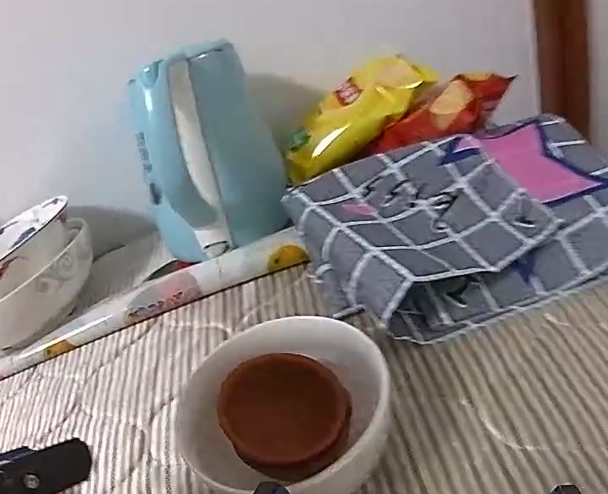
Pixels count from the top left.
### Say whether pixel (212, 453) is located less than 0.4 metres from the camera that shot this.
yes

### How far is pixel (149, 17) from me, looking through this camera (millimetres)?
About 534 millimetres.

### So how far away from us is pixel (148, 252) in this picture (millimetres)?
About 595 millimetres.

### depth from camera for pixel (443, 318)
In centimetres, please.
About 35.1 centimetres from the camera.

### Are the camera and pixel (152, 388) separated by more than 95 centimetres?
no

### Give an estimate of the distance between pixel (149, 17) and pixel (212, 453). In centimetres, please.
47.8 centimetres or so.

